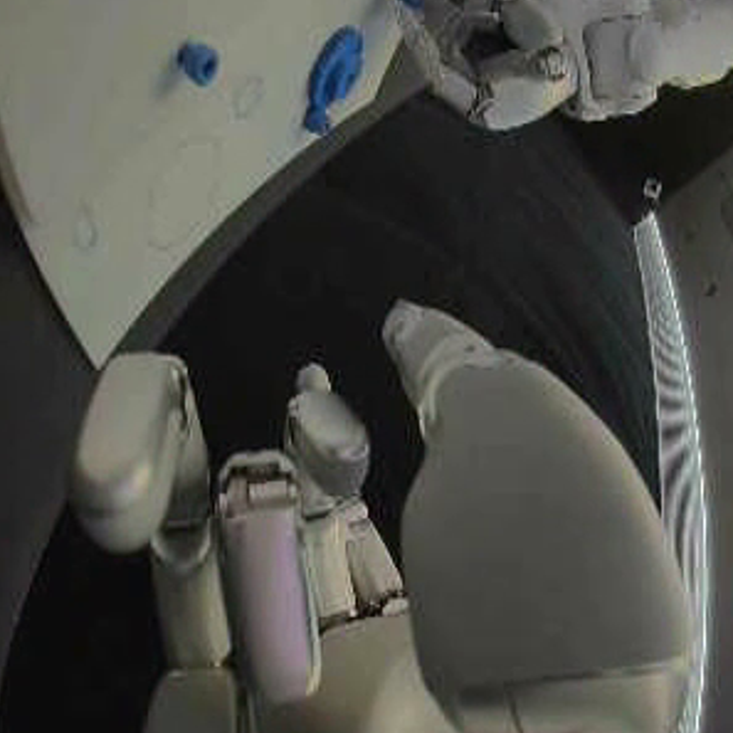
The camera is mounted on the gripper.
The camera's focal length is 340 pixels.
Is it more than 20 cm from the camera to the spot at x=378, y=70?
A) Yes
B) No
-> A
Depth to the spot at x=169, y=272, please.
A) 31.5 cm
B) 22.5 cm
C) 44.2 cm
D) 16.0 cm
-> B
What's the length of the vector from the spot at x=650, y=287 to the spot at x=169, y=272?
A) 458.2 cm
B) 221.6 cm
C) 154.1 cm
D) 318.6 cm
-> D
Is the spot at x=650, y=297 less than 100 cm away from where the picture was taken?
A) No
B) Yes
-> A
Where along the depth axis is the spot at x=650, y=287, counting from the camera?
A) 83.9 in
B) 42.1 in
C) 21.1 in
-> A
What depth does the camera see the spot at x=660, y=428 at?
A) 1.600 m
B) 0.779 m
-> A
